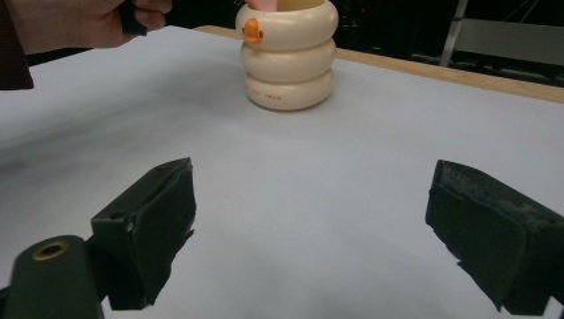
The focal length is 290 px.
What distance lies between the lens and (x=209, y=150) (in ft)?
0.878

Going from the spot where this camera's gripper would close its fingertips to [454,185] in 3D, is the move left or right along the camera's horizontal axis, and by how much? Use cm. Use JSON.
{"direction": "right", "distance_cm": 4.0}

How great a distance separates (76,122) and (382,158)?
32.5 centimetres

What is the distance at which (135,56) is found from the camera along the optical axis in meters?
0.481

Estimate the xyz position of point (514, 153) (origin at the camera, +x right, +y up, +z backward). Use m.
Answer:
(0.195, 0.005, -0.241)

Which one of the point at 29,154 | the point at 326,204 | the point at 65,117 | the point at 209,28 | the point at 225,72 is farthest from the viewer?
the point at 209,28

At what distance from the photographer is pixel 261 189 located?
0.224 m

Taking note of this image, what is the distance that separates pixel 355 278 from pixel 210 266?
0.086m

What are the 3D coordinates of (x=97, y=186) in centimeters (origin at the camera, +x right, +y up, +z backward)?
(-15.2, -2.3, -23.7)

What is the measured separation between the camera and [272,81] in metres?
0.293

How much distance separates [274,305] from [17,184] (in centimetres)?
24.4

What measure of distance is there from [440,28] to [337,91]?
5.674 feet

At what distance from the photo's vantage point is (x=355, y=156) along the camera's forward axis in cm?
25.0

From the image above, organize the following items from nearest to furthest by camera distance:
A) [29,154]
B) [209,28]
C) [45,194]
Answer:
[45,194]
[29,154]
[209,28]

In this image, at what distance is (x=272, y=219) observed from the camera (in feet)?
0.658

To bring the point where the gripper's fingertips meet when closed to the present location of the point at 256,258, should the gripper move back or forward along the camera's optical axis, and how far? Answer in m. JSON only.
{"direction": "forward", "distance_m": 0.066}

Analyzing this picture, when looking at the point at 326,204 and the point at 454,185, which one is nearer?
the point at 454,185

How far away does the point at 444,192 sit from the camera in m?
0.085

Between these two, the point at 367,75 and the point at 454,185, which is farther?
the point at 367,75

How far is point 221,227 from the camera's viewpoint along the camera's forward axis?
0.197 metres

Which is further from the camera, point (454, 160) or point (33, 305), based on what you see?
point (454, 160)

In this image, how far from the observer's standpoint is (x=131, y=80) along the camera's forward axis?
1.332ft

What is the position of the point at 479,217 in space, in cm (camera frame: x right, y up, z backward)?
(5.0, -1.5, -7.3)

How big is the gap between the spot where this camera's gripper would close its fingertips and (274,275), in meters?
0.084

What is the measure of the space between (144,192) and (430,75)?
0.445m

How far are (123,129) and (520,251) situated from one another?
331 mm

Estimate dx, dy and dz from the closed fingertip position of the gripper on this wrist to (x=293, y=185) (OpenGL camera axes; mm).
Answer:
(0, -14, -113)
